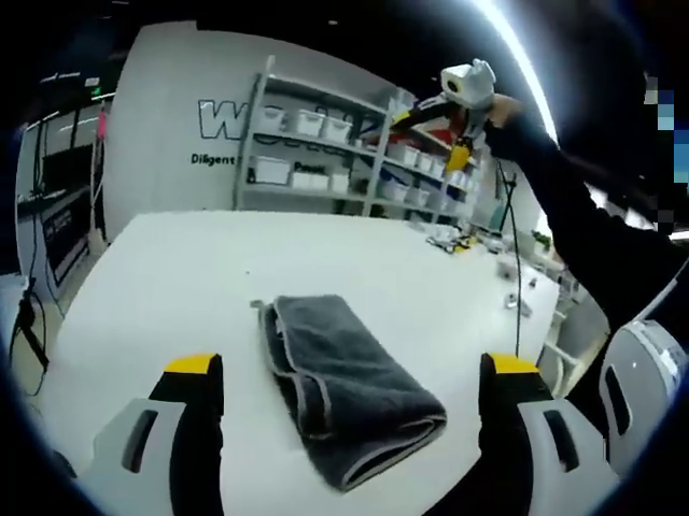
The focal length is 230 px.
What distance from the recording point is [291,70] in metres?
2.039

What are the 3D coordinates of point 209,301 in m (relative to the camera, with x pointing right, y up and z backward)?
(-0.276, -0.089, -0.388)

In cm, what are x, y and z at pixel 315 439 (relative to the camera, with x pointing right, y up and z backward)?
(-3.8, -21.4, -20.3)

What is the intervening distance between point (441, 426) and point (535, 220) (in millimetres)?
5652

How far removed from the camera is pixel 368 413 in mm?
205

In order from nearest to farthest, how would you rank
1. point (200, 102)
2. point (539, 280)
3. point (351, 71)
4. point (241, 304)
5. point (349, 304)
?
point (241, 304), point (349, 304), point (539, 280), point (200, 102), point (351, 71)

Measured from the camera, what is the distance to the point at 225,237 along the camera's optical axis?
2.254 ft

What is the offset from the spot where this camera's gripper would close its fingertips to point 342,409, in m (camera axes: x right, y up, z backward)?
(-0.003, -0.109, -0.076)

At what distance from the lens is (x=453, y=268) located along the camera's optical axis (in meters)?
0.907

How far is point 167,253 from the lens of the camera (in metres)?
0.494

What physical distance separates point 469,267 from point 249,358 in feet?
3.305

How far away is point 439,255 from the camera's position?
1.027 meters

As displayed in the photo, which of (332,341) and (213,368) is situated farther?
(332,341)

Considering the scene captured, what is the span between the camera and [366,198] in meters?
2.725

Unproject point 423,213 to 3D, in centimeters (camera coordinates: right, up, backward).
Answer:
(143.2, 83.0, -411.4)

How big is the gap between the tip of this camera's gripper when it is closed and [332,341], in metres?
0.242

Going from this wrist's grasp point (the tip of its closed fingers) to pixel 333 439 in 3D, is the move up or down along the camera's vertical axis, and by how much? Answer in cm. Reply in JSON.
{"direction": "down", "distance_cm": 16.1}

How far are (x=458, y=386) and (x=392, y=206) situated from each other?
357.2 cm

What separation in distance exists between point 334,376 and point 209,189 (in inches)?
104.08

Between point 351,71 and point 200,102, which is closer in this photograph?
point 200,102

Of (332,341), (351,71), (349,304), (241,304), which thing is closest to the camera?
(332,341)

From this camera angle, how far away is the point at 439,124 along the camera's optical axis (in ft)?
12.276

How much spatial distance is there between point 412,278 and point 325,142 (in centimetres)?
189.1

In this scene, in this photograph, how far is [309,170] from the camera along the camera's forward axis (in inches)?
109.30

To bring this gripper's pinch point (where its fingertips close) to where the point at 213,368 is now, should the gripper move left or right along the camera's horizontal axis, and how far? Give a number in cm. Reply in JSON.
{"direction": "left", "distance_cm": 5.8}

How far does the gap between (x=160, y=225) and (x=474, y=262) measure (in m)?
1.449

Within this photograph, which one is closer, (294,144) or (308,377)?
(308,377)
